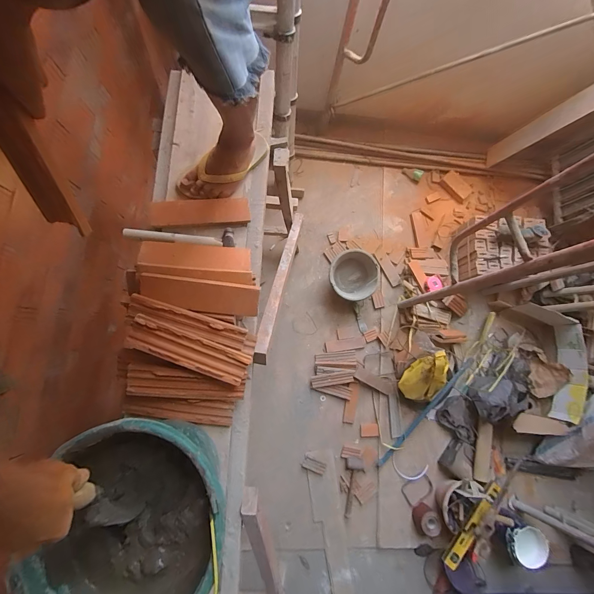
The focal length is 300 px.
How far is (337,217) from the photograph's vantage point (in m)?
1.857

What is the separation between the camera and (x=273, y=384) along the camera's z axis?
165.0 centimetres

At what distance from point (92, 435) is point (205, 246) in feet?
1.392

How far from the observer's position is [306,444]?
1.589 meters

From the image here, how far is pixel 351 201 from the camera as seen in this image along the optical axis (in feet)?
6.104

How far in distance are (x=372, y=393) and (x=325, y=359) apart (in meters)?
0.315

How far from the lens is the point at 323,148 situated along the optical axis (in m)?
1.962

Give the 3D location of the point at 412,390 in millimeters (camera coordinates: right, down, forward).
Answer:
(616, 499, 1585)

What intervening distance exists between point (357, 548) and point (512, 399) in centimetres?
109.0

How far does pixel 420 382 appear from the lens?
1542 mm

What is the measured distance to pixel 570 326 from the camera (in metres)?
1.645

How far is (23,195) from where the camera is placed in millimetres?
669

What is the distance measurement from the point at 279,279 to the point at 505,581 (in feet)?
6.478

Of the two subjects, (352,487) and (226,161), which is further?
(352,487)

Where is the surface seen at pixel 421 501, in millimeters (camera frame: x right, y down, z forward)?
(661, 1086, 1582)

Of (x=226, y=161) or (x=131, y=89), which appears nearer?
(x=226, y=161)

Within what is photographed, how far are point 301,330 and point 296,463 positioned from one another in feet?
2.307

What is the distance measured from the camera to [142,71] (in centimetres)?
119.1

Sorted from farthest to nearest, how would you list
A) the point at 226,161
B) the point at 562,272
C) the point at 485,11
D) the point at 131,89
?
1. the point at 562,272
2. the point at 485,11
3. the point at 131,89
4. the point at 226,161

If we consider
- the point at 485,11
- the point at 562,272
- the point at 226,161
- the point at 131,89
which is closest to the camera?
the point at 226,161

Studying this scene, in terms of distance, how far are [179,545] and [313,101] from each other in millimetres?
2086

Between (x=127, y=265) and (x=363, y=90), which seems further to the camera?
(x=363, y=90)

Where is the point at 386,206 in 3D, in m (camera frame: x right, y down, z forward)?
(0.577, -0.585, 1.919)
